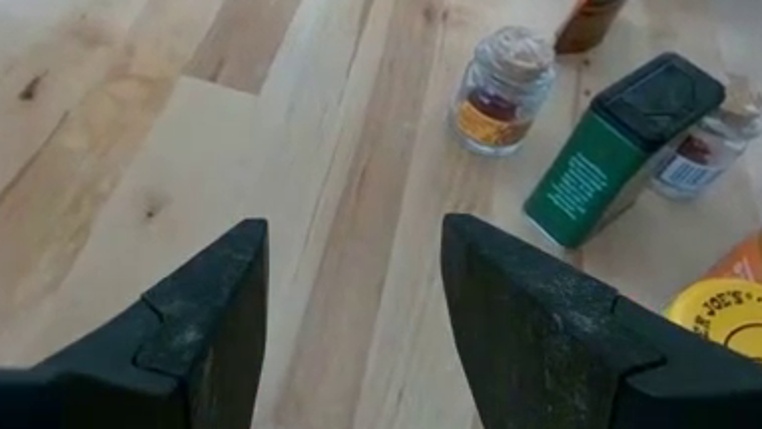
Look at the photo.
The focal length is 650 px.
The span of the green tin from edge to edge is 0.032 metres.
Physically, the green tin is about 0.097 metres in length.
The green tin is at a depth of 0.256 metres.
